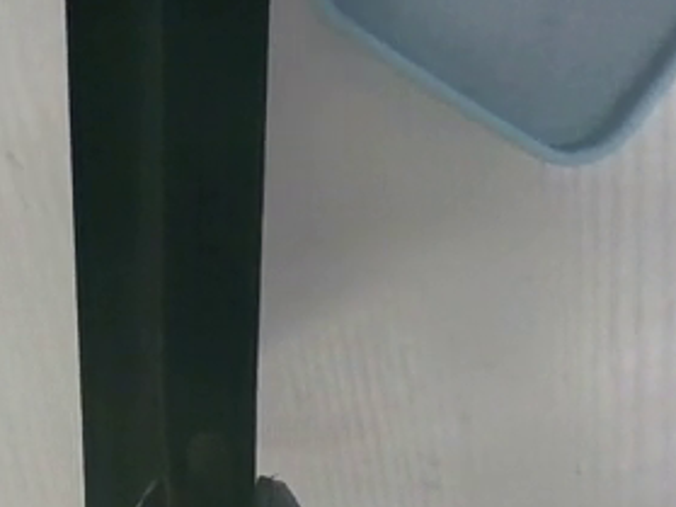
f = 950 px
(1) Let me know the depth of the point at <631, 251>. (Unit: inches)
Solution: 8.6 inches
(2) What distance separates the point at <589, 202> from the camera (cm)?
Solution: 21.7 centimetres
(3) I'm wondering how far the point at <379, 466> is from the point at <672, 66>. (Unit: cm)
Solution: 11.2 centimetres
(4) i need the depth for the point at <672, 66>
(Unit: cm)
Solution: 20.5 centimetres
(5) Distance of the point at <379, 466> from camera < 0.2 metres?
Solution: no
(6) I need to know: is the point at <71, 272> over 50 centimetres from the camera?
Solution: no
